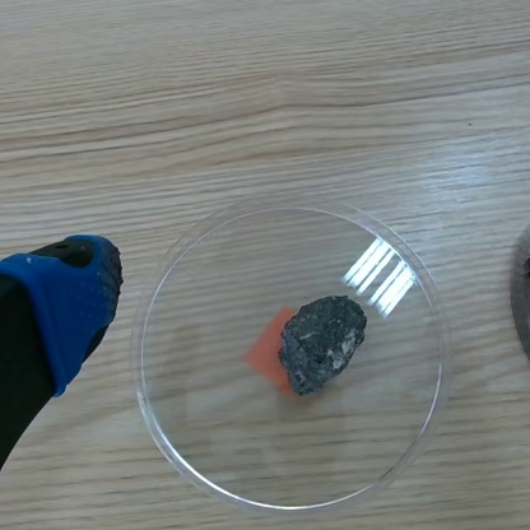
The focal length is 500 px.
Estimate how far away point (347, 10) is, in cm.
20.1
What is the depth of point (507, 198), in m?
0.172
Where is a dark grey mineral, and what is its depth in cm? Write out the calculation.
Position in the image: (322, 335)
Edges: (286, 374), (357, 303)
Size in pixels = √((357 - 286)² + (374 - 303)²) = 100 px
True size ≈ 3.0 cm
Depth = focal length × true size / size in pixels = 500 × 3.0 / 100 = 15.0 cm
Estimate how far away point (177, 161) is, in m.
0.181
